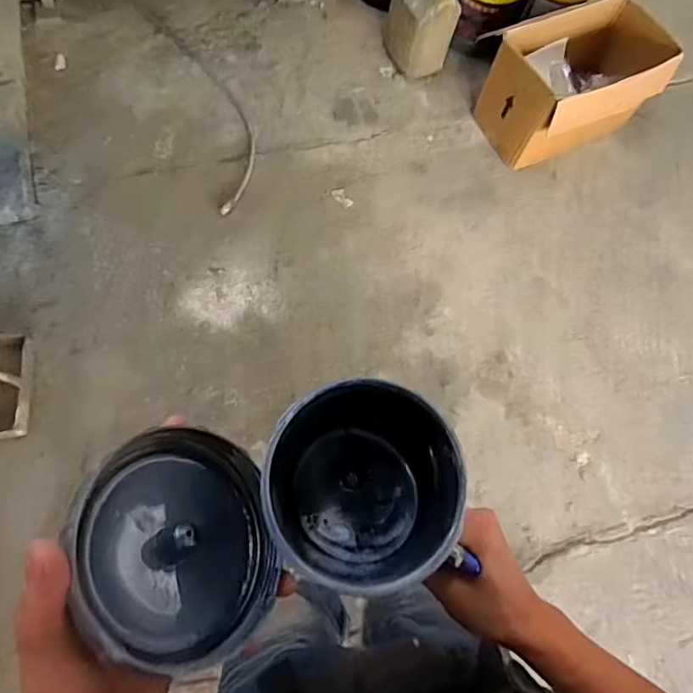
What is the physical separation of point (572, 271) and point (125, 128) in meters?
1.525

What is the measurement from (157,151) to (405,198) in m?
0.831

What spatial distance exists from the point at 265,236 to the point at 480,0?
1.035 metres

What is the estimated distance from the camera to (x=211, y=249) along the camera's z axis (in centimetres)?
159.0

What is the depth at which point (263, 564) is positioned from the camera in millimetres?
284

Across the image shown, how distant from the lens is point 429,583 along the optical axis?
406 mm

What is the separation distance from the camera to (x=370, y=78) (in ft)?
5.891

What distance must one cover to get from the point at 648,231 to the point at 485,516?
5.424 feet

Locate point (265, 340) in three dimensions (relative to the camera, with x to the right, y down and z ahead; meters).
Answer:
(-0.233, -0.023, 1.513)

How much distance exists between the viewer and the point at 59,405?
4.651 feet

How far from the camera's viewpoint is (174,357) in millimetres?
1481

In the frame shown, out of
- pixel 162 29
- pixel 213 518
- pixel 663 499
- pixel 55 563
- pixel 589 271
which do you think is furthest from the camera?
pixel 162 29

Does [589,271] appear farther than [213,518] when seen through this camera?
Yes

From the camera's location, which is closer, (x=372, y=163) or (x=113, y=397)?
(x=113, y=397)

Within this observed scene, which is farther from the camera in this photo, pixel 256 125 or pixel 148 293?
pixel 256 125

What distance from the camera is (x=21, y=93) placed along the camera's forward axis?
5.377ft

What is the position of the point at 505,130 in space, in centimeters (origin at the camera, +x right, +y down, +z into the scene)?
(52.2, -71.1, 165.0)

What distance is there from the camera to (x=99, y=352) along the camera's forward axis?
147.2 centimetres

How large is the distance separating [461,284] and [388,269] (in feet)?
0.751

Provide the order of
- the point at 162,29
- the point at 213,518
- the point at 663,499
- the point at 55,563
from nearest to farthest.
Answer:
the point at 55,563 → the point at 213,518 → the point at 663,499 → the point at 162,29

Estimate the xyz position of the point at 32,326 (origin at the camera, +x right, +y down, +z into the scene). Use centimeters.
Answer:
(-87.8, -6.1, 147.9)

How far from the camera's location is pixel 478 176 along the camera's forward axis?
67.21 inches

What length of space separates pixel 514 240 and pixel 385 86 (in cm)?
72.6
